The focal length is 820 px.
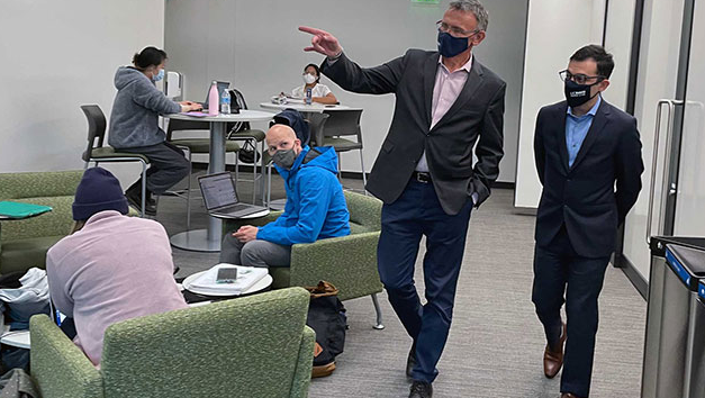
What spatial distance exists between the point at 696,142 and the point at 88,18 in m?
4.95

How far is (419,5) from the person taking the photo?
33.6ft

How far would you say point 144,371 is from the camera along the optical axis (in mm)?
2202

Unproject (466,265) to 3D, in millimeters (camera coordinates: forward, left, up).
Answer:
(6244, -863, -509)

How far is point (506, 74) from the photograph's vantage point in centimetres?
1013

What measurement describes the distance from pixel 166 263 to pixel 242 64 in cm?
836

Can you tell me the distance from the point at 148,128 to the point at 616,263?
3.79 m

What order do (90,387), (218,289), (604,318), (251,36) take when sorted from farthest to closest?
(251,36)
(604,318)
(218,289)
(90,387)

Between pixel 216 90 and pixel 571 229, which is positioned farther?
pixel 216 90

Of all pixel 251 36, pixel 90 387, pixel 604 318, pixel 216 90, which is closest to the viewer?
pixel 90 387

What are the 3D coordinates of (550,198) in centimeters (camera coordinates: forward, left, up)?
(344, -83, 0)

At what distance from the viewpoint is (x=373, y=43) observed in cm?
1036

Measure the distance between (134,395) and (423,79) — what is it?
1777mm

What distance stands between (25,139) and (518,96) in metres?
6.09

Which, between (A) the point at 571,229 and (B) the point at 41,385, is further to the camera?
(A) the point at 571,229

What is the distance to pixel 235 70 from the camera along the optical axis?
10.6 meters

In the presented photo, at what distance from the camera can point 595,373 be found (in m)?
4.07

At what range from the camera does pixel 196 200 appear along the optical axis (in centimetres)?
849

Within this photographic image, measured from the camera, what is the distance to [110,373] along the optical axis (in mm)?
2159

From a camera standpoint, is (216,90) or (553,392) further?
(216,90)

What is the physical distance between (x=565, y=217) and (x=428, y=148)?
0.62 m

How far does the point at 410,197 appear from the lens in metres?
3.36

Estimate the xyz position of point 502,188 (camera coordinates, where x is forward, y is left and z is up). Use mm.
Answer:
(10404, -1893, 135)
